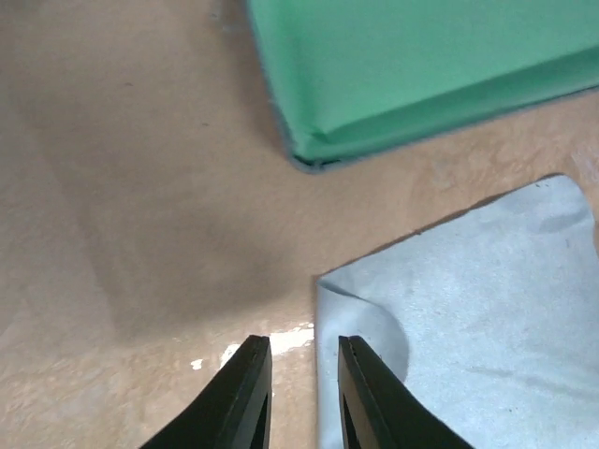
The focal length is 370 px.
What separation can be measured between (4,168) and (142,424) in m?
0.092

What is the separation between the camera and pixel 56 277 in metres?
0.111

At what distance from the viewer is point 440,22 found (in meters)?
0.109

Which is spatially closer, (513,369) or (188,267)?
(188,267)

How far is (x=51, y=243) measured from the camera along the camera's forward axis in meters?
0.109

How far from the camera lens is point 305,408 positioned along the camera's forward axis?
130 millimetres

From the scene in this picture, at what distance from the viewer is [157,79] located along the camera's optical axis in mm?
104

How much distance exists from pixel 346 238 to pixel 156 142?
0.215 ft

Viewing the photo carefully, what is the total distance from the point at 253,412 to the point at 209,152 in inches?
2.83

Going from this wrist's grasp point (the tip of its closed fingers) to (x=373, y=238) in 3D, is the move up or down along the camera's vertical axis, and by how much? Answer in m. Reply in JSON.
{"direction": "up", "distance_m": 0.030}

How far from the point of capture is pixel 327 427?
133mm

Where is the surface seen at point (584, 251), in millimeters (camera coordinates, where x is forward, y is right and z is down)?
(132, 103, 9)

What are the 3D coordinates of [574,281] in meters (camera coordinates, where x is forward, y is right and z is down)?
(0.134, 0.101, 0.020)

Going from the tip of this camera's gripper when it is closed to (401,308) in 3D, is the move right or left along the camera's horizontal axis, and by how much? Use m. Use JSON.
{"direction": "right", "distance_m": 0.034}

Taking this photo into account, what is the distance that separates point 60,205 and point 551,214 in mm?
161

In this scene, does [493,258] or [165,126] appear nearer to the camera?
[165,126]

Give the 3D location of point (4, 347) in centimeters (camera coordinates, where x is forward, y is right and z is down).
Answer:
(11.3, -9.3, 3.8)

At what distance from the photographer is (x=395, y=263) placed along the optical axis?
124mm

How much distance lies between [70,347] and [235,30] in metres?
0.110

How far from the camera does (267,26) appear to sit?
0.314 feet

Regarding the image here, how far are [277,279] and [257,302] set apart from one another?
1.0 cm

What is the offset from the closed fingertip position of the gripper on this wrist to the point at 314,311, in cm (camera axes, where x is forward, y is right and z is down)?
(2.8, 0.3, -0.5)

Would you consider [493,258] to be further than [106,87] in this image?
Yes

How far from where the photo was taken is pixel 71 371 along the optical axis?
117 millimetres

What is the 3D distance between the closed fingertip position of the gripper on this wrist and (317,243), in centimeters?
3.7
